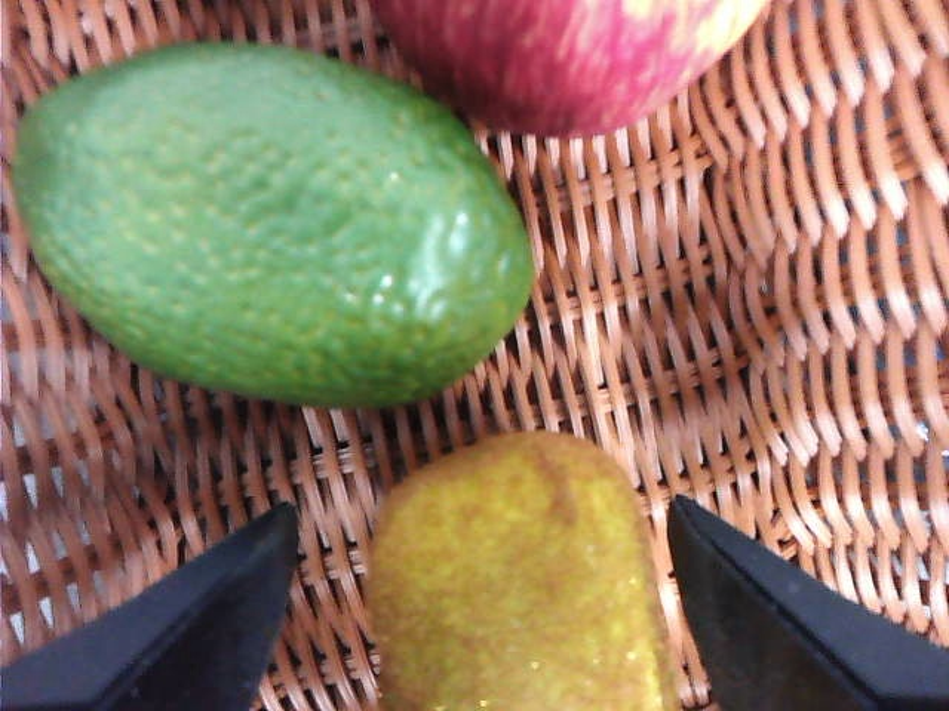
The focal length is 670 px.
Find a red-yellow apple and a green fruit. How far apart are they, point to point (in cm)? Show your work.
Red-yellow apple: pixel (564, 52), depth ≈ 9.5 cm
Green fruit: pixel (273, 222), depth ≈ 9.4 cm
Gap in the image plane ≈ 4.7 cm
Depth gap = 9.5 − 9.4 = 0.1 cm
Distance = √(gap in the image plane² + depth gap²) = √(4.7² + 0.1²) = 4.7 cm
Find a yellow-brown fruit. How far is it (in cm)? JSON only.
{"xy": [512, 578], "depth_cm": 10.3}
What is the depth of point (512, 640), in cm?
10.2
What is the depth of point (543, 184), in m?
0.15
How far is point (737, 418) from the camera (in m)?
0.15
